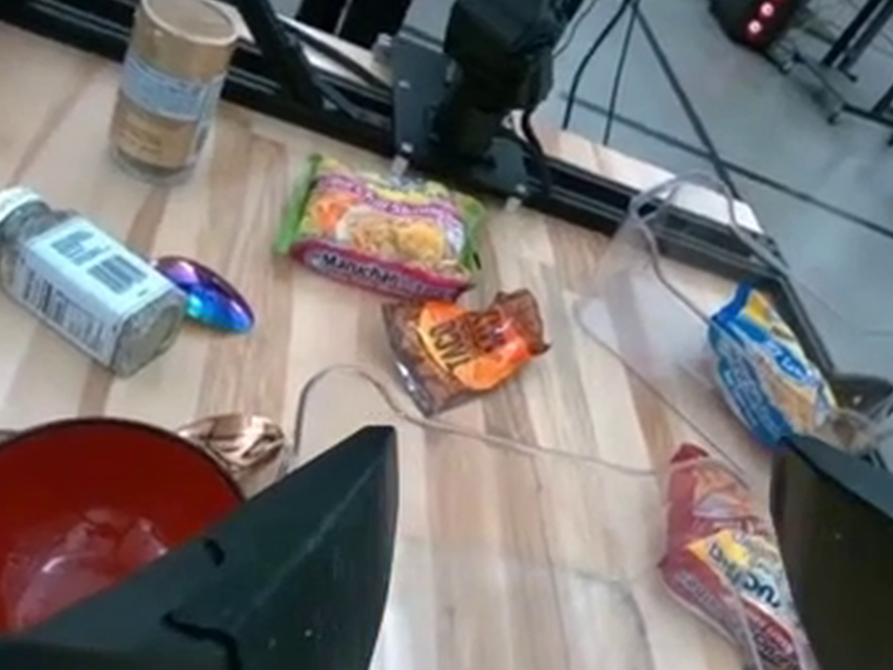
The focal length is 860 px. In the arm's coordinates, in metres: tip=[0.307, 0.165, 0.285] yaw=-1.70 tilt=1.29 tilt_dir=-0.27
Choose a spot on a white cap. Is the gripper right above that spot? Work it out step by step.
White cap: pixel (17, 195)
Spot straight below the gripper: below the image
Gap right in the image ~ -0.182 m
Gap up in the image ~ 0.311 m
Image right, in the arm's axes = (cos(yaw), sin(yaw)) = (cos(-1.70), sin(-1.70)) = (-0.129, -0.992)
Image up, in the arm's axes = (-sin(yaw), cos(yaw)) = (0.992, -0.129)
Move = gap right * image right + gap up * image up = -0.182 * (-0.129, -0.992) + 0.311 * (0.992, -0.129) = (0.332, 0.140) m
Target = tip + move = (0.307, 0.165) + (0.332, 0.140) = (0.639, 0.305) m
Distance to move = sqrt(0.332**2 + 0.140**2) = 0.360 m
Lined up (within 0.02 m)? 0.360 >= 0.02, so no
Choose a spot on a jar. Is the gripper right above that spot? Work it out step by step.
Jar: pixel (69, 269)
Spot straight below the gripper: below the image
Gap right in the image ~ -0.141 m
Gap up in the image ~ 0.276 m
Image right, in the arm's axes = (cos(yaw), sin(yaw)) = (cos(-1.70), sin(-1.70)) = (-0.129, -0.992)
Image up, in the arm's axes = (-sin(yaw), cos(yaw)) = (0.992, -0.129)
Move = gap right * image right + gap up * image up = -0.141 * (-0.129, -0.992) + 0.276 * (0.992, -0.129) = (0.292, 0.104) m
Target = tip + move = (0.307, 0.165) + (0.292, 0.104) = (0.599, 0.269) m
Distance to move = sqrt(0.292**2 + 0.104**2) = 0.310 m
Lined up (within 0.02 m)? 0.310 >= 0.02, so no
